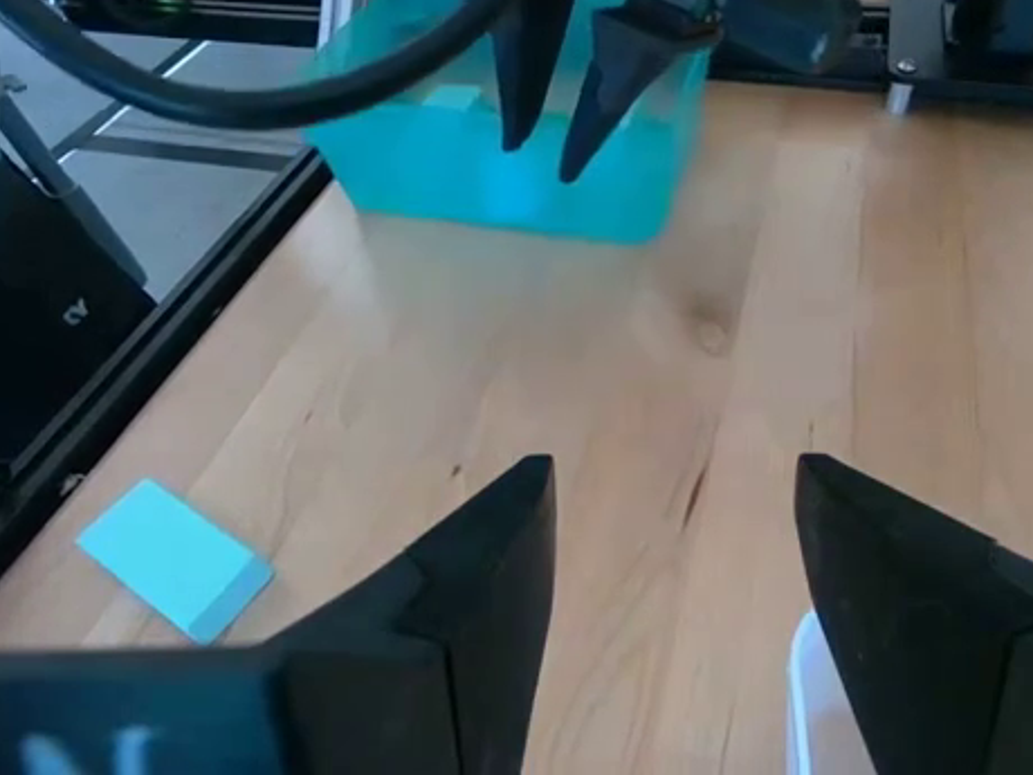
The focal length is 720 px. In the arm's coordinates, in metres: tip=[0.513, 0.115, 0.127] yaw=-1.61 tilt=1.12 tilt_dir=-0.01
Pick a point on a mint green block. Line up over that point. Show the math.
Mint green block: at (174, 558)
Where the gripper would land: (686, 752)
Offset right in the picture ~ -0.166 m
Offset up in the picture ~ 0.055 m
Picture right, in the arm's axes = (cos(yaw), sin(yaw)) = (cos(-1.61), sin(-1.61)) = (-0.039, -0.999)
Picture up, in the arm's axes = (-sin(yaw), cos(yaw)) = (0.999, -0.039)
Move = offset right * picture right + offset up * picture up = -0.166 * (-0.039, -0.999) + 0.055 * (0.999, -0.039) = (0.061, 0.164) m
Goal = tip + move = (0.513, 0.115) + (0.061, 0.164) = (0.574, 0.279) m
Distance to move = sqrt(0.061**2 + 0.164**2) = 0.175 m
Lined up to begin with (within 0.02 m)? 0.175 >= 0.02, so no
